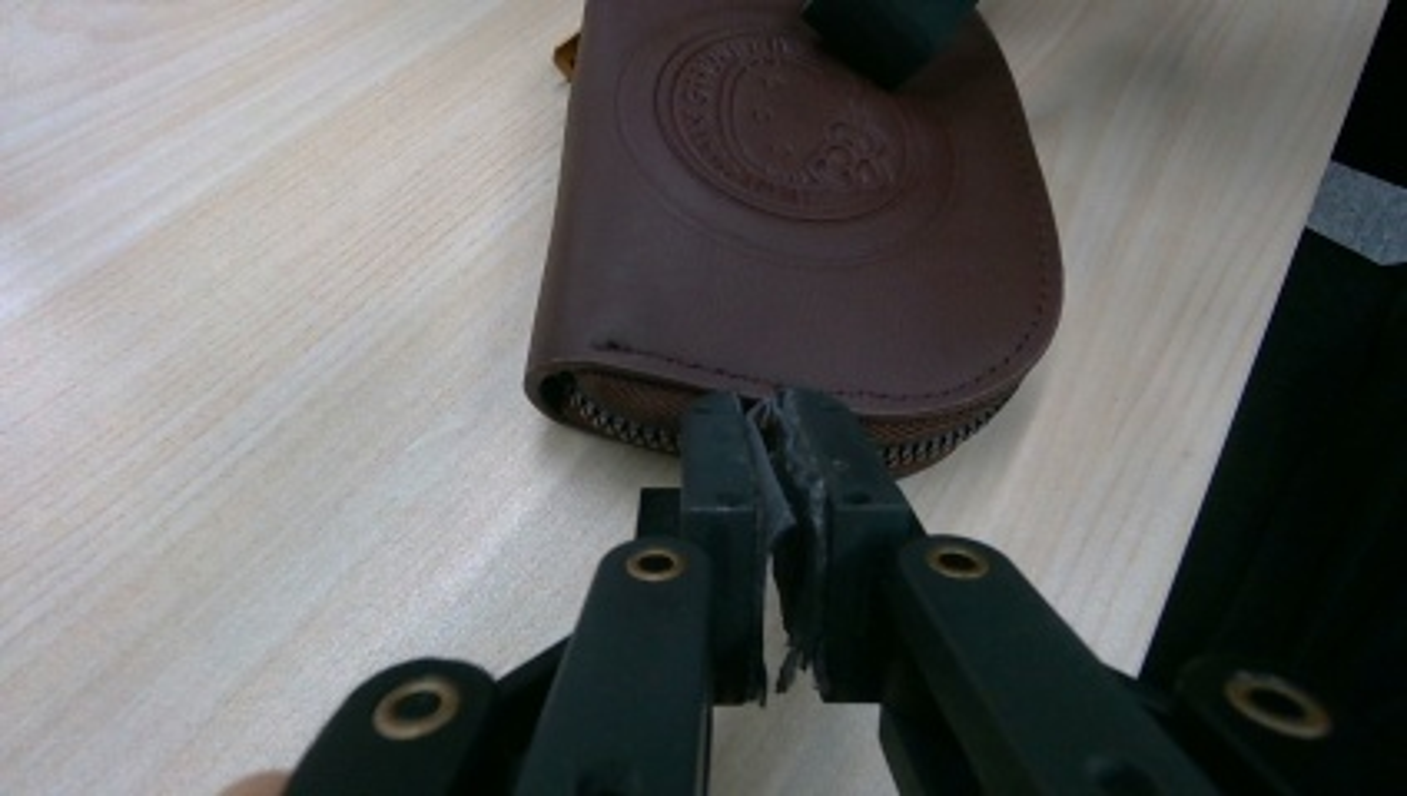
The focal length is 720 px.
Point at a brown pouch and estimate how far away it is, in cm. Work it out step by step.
Location: (804, 227)
Edge pixels: (560, 210), (1056, 252)
Apparent span = √((1056 - 560)² + (252 - 210)²) = 498 px
Actual span ≈ 7.6 cm
Distance from the camera = focal length × actual span / apparent span = 720 × 7.6 / 498 = 11.0 cm
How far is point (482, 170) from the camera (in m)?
0.150
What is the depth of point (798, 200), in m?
0.109
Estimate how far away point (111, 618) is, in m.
0.102
